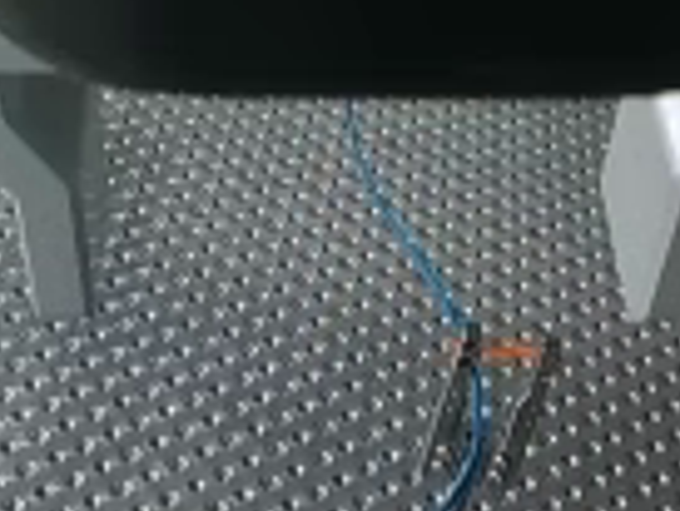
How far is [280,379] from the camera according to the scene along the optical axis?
685 millimetres

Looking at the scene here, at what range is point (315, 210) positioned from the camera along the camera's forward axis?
0.795 metres

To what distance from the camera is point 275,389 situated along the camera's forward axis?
2.234ft

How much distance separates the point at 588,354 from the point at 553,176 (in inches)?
6.04

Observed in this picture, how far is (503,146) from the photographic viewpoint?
87.9 cm

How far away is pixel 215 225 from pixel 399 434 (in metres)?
0.162

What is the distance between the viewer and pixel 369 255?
0.772 meters

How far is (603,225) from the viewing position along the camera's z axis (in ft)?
2.734

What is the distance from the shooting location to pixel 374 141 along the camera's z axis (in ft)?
2.815

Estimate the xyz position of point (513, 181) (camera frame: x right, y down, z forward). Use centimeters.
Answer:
(9.7, -4.2, 85.3)

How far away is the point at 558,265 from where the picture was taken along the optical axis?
79.4 cm

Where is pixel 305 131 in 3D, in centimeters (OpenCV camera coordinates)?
(-2.0, -7.1, 85.5)

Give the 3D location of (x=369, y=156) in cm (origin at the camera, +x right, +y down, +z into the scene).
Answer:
(1.7, -5.6, 84.5)

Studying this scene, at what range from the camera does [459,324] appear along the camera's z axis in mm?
741

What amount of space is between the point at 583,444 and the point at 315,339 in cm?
13.1

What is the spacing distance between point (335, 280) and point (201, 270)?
0.067 m
